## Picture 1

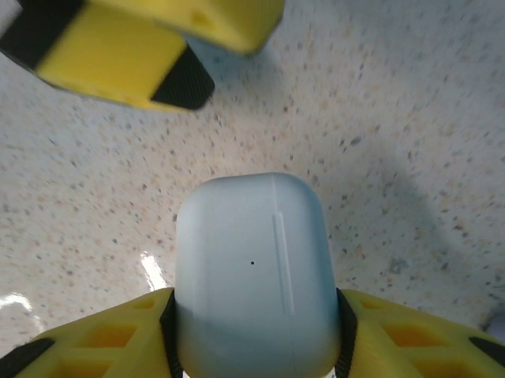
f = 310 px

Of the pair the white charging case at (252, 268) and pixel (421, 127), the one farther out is pixel (421, 127).
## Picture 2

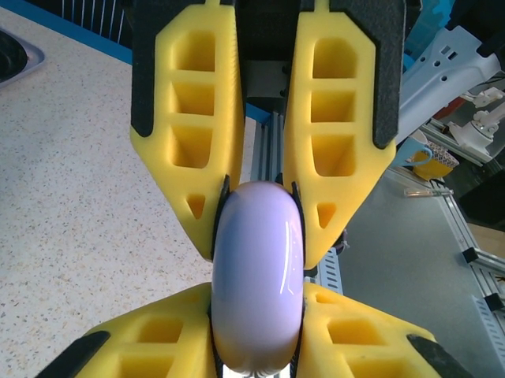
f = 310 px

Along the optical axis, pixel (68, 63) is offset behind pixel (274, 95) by 391 mm.
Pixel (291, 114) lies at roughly 78 mm from the camera.
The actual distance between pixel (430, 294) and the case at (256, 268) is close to 631 mm.
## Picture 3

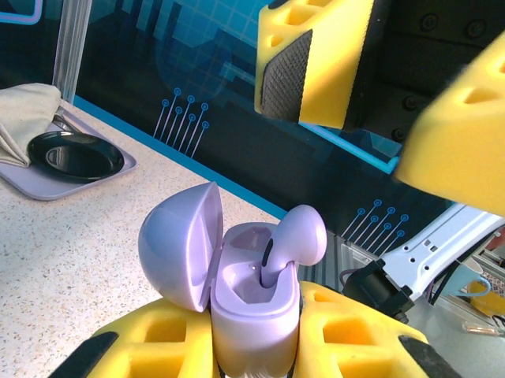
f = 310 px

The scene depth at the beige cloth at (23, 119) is 555 mm.
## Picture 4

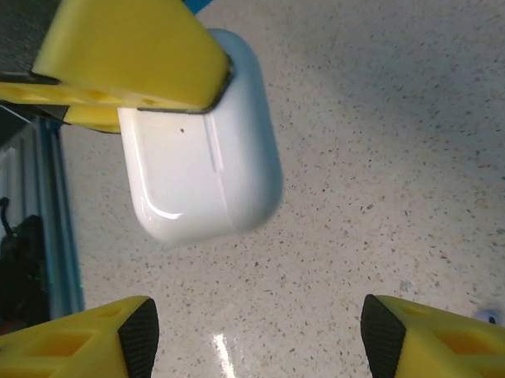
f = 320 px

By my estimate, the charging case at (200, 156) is 83 mm from the camera.
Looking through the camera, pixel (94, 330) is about 69 mm away.
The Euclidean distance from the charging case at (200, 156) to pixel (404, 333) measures 62 mm.
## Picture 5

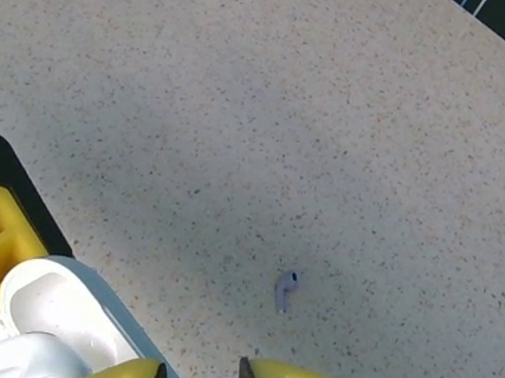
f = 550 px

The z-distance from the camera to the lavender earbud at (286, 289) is 411 mm.
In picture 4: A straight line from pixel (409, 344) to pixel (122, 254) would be 336 mm long.
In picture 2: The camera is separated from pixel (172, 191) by 76 mm.
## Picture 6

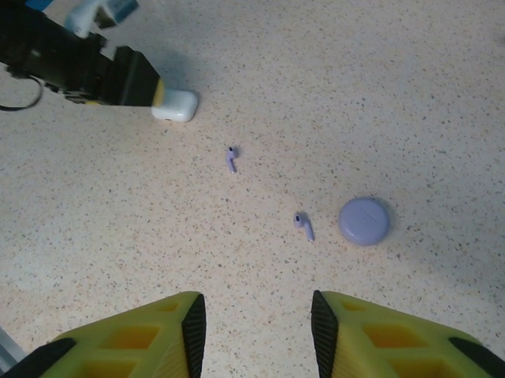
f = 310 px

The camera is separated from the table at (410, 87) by 373 mm.
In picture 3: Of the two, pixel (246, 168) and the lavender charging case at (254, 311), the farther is pixel (246, 168).
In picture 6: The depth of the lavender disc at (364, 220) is 302 mm.
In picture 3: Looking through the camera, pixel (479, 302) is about 769 mm away.
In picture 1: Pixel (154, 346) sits 65 mm from the camera.
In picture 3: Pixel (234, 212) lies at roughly 652 mm from the camera.
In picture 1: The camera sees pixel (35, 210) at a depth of 197 mm.
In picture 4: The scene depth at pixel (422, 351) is 60 mm.
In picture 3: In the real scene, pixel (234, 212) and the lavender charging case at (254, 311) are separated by 592 mm, point to point.
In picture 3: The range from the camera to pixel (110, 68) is 733 mm.
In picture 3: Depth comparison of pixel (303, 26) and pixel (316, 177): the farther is pixel (316, 177).
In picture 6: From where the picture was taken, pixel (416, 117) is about 356 mm away.
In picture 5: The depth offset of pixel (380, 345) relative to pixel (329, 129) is -101 mm.
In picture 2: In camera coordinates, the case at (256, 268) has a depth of 61 mm.
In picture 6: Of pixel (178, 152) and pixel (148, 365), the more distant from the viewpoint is pixel (178, 152).
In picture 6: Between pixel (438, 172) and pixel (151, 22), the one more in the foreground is pixel (438, 172).
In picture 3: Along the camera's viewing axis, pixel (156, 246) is 64 mm out.
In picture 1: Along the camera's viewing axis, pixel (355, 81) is 163 mm out.
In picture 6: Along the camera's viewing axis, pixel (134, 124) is 426 mm out.
